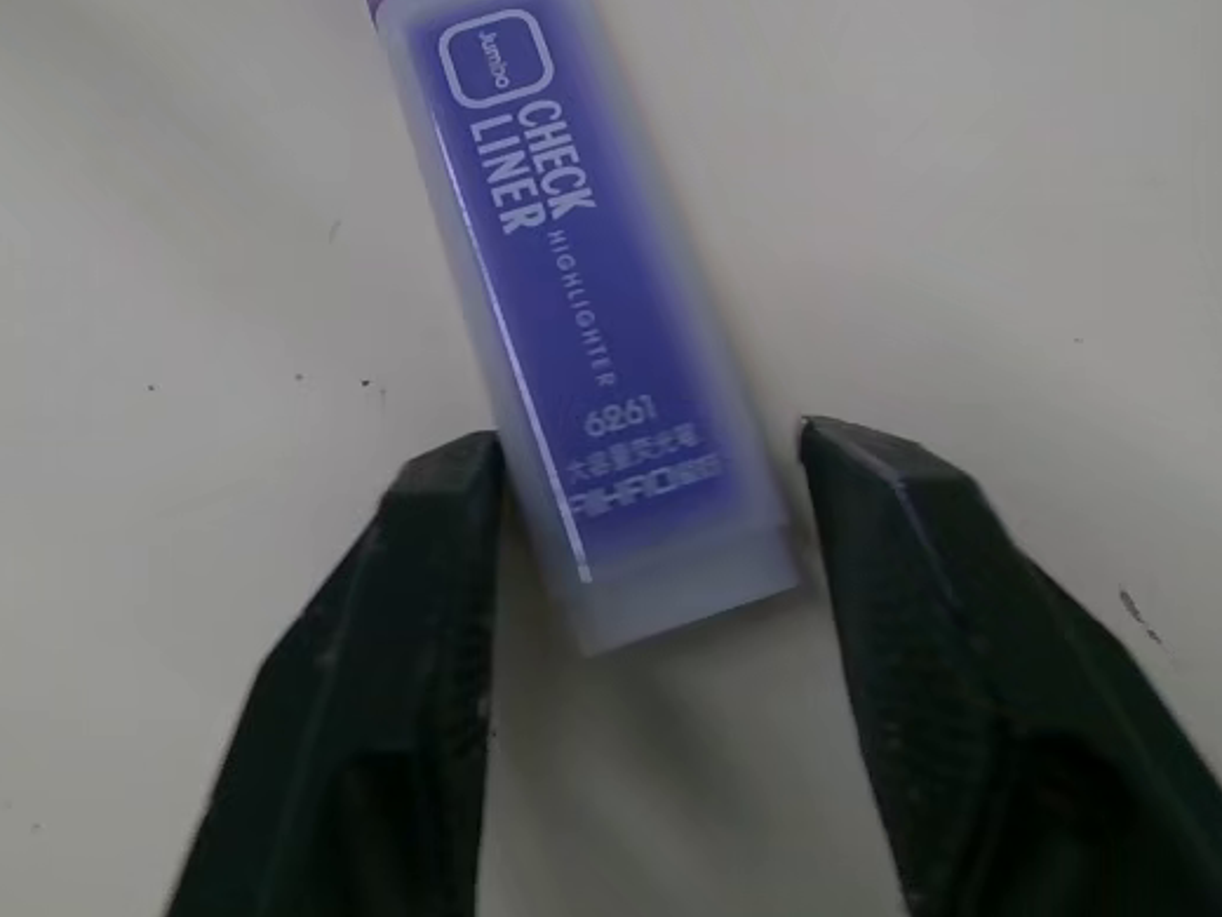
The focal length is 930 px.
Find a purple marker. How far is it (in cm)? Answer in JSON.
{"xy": [630, 438], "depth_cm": 9.3}
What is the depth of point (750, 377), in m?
0.115
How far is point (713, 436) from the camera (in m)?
0.096
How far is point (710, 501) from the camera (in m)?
0.095
